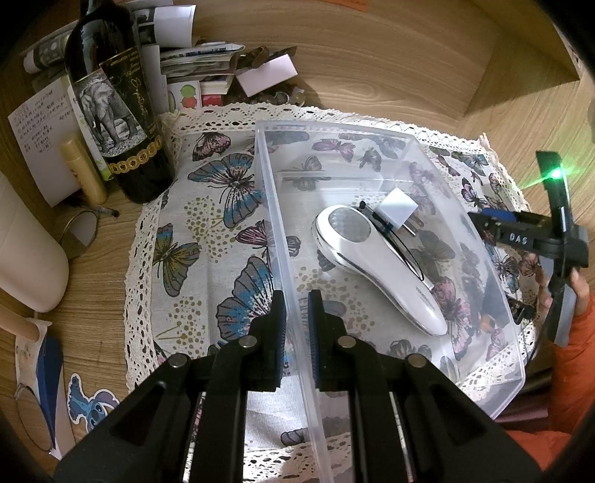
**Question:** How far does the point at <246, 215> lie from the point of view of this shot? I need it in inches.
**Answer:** Somewhere near 8.1 inches.

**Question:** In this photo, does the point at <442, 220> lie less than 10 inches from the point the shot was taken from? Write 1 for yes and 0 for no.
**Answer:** 1

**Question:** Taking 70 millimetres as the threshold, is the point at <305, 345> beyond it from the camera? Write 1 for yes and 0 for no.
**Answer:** 1

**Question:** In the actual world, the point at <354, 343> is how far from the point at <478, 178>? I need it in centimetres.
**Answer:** Somewhere around 43.9 centimetres.

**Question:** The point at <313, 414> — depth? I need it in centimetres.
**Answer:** Its depth is about 8.1 centimetres.

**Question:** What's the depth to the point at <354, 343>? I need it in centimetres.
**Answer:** 7.4 centimetres, roughly.

